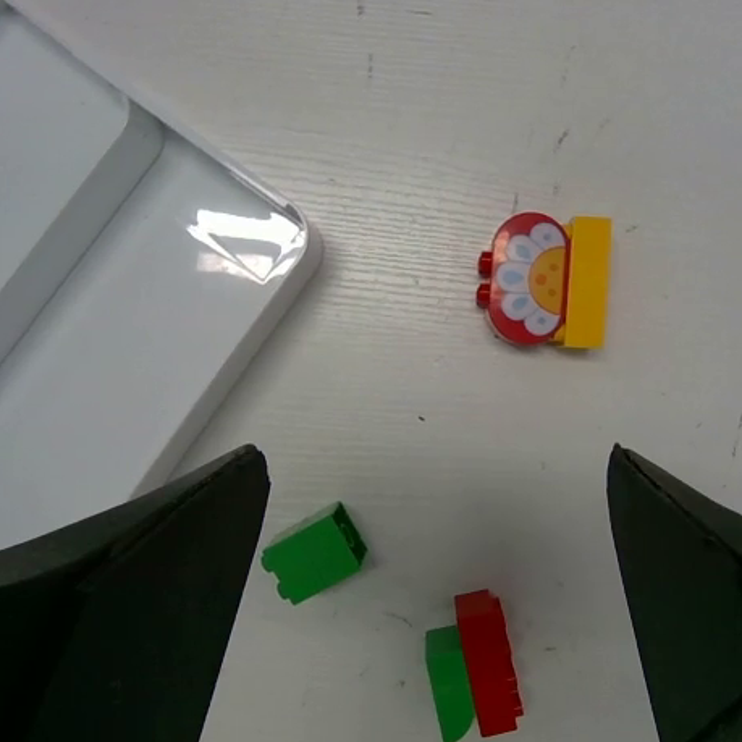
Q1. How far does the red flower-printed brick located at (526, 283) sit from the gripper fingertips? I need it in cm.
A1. roughly 17.5 cm

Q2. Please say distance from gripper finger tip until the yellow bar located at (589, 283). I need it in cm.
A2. roughly 18.6 cm

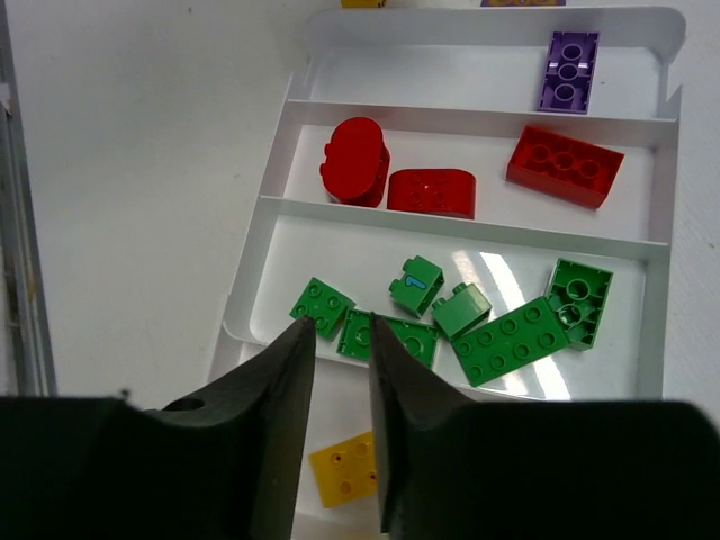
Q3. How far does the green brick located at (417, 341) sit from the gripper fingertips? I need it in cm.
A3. roughly 14.5 cm

